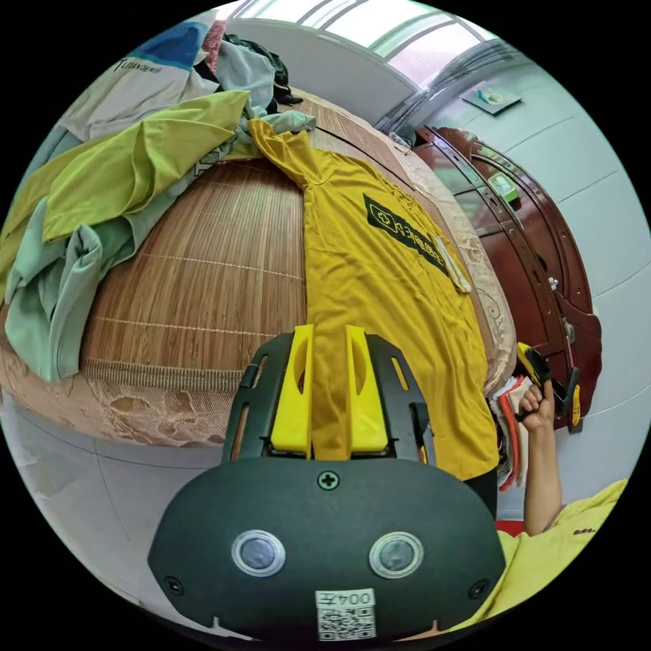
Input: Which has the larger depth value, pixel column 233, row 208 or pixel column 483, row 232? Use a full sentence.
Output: Of pixel column 233, row 208 and pixel column 483, row 232, the more remote from the camera is pixel column 483, row 232.
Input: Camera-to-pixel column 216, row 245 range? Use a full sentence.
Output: Measured from the camera, pixel column 216, row 245 is 8.6 inches away.
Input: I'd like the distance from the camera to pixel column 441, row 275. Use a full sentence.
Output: Looking through the camera, pixel column 441, row 275 is about 21.9 inches away.
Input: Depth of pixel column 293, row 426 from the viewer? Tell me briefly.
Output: The camera depth at pixel column 293, row 426 is 2.6 inches.
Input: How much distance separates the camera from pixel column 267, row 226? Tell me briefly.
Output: Pixel column 267, row 226 sits 10.7 inches from the camera.
